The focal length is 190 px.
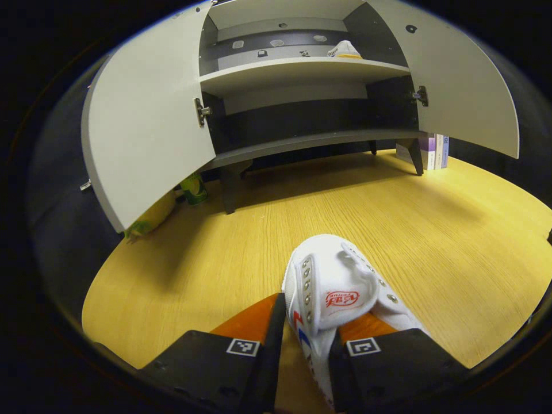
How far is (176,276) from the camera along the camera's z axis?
0.231 meters

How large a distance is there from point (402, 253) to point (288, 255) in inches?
5.70

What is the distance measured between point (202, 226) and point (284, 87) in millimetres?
496

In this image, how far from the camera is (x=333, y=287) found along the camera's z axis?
11.8 centimetres

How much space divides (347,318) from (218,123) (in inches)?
18.43

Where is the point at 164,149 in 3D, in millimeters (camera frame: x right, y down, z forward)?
(-121, -67, 161)

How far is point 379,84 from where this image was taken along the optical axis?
0.357 meters

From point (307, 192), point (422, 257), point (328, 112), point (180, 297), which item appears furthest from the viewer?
point (328, 112)

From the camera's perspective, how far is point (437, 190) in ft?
0.903

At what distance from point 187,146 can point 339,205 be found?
267 mm

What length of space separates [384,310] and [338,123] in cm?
59.1

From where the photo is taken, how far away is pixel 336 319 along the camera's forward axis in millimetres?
90

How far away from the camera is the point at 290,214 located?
323mm

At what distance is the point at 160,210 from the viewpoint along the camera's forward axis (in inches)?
15.30

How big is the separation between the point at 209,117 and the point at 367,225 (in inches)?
13.91

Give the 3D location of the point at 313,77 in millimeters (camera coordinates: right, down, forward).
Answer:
(81, -381, 356)

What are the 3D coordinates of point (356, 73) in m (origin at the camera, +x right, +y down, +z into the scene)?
(0.180, -0.381, 0.306)

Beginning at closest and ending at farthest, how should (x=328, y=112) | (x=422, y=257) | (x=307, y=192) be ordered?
(x=422, y=257) < (x=307, y=192) < (x=328, y=112)

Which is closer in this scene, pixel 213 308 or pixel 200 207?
pixel 213 308

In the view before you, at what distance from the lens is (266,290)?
0.607ft

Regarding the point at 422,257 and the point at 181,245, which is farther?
the point at 181,245

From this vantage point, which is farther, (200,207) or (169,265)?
(200,207)

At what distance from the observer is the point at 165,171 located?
16.4 centimetres
